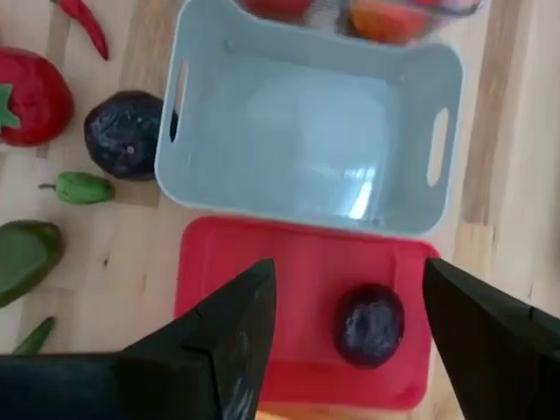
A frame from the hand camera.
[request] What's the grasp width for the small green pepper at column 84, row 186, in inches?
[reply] 1.0
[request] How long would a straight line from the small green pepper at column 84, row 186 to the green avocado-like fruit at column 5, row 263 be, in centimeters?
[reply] 7.2
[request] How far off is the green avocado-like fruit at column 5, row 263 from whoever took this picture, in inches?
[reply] 10.1
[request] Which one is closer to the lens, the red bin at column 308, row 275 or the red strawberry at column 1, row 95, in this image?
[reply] red strawberry
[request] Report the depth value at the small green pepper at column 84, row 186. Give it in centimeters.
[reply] 28.6
